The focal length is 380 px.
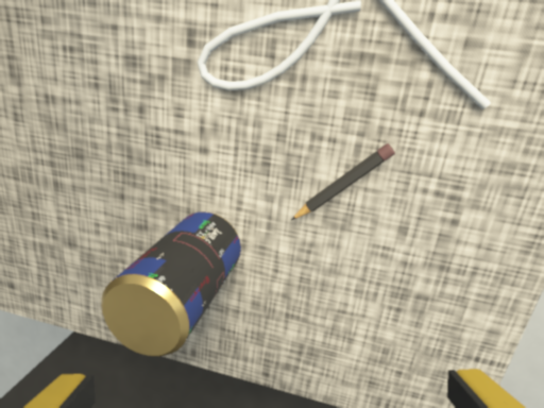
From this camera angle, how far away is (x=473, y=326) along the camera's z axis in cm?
33.4

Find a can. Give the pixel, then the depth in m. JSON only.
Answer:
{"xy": [171, 285], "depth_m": 0.251}

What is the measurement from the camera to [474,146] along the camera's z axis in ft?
0.929

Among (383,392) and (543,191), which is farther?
(383,392)

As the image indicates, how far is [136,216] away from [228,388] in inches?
15.41

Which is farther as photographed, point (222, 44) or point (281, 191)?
point (281, 191)

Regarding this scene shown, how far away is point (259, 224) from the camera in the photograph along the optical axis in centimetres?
34.8

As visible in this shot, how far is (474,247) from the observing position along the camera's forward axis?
309 mm

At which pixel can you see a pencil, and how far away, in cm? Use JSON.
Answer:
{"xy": [346, 180], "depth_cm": 30.5}

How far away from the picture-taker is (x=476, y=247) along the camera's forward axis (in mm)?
309

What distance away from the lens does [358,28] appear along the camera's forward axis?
27.4cm

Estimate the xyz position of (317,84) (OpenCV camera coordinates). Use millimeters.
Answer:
(35, -92, 294)

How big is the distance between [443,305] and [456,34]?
8.61 inches

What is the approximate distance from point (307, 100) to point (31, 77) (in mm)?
257

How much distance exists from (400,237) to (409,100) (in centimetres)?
11.2

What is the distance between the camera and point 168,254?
0.905 feet

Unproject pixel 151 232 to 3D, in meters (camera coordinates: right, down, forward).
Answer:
(-0.120, 0.028, 0.380)

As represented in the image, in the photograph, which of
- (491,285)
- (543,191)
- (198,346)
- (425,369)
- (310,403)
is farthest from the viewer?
(310,403)

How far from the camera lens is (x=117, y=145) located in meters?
0.355
